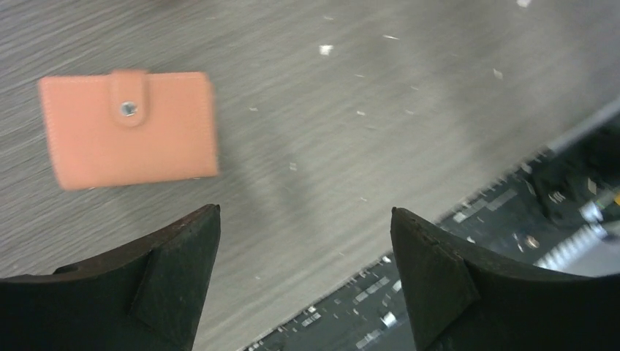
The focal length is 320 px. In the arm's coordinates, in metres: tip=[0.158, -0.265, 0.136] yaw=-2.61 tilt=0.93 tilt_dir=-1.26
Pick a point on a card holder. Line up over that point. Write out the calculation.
Card holder: at (130, 118)
Where the gripper would land: (267, 202)
Gap right in the image ≈ -0.097 m
Gap up in the image ≈ 0.060 m
Image right, in the arm's axes = (cos(yaw), sin(yaw)) = (cos(-2.61), sin(-2.61)) = (-0.862, -0.507)
Image up, in the arm's axes = (-sin(yaw), cos(yaw)) = (0.507, -0.862)
Move = gap right × image right + gap up × image up = -0.097 × (-0.862, -0.507) + 0.060 × (0.507, -0.862) = (0.114, -0.003) m
Target = tip + move = (0.158, -0.265) + (0.114, -0.003) = (0.272, -0.268) m
Length of the move = √(0.114² + (-0.003)²) = 0.114 m
Lined up before the move (within 0.02 m)? 0.114 ≥ 0.02, so no
